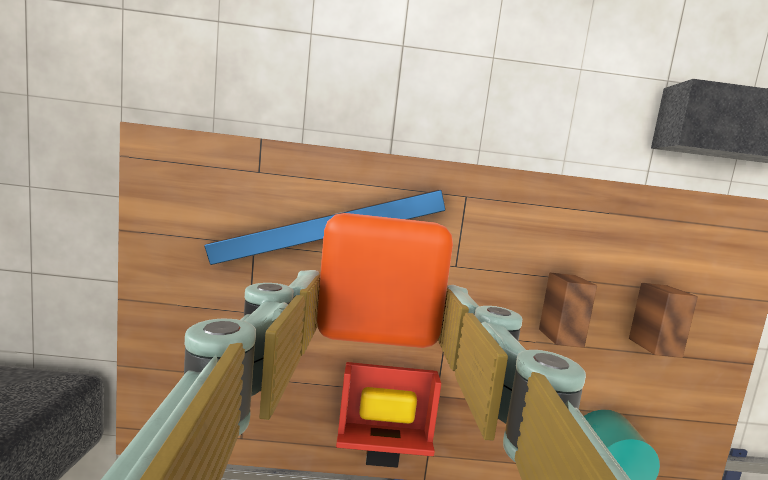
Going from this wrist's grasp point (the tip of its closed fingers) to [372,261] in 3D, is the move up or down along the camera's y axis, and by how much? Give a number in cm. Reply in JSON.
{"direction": "up", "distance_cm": 3.0}

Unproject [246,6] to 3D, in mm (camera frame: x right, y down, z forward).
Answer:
(-440, -747, 1210)

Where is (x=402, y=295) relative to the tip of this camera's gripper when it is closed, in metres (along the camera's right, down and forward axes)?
(0.011, -0.012, 0.003)

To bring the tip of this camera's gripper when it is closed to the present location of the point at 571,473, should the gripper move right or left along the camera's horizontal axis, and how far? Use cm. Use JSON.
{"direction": "right", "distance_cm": 4.3}

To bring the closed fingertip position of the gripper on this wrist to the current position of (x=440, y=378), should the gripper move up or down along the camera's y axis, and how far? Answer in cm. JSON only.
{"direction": "down", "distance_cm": 18.6}

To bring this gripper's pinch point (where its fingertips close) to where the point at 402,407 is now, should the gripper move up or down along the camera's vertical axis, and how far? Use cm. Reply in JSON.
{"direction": "down", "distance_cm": 22.3}

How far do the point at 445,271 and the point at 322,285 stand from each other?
6.6 cm

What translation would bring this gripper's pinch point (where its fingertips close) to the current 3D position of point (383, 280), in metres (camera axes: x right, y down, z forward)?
(0.001, -0.020, 0.001)

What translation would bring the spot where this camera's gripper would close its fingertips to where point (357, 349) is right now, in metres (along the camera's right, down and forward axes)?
(-0.041, 0.136, 0.415)

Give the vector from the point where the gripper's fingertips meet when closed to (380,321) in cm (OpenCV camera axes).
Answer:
(0.0, 0.2, 0.5)

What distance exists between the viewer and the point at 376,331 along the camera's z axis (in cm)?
20.1

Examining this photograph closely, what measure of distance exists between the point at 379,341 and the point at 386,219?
0.217 feet

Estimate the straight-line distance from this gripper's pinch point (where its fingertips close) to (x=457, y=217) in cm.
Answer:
41.0

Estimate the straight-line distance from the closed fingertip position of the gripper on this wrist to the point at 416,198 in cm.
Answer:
37.6

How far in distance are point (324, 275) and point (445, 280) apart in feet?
0.211

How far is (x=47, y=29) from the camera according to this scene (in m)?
1.208

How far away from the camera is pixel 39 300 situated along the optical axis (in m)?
1.339

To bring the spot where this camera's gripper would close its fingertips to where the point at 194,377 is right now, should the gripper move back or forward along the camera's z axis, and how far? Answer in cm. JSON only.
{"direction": "back", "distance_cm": 8.8}

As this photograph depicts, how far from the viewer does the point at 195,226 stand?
0.575 m

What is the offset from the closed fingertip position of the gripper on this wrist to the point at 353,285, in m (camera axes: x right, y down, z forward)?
(-0.014, -0.017, 0.001)
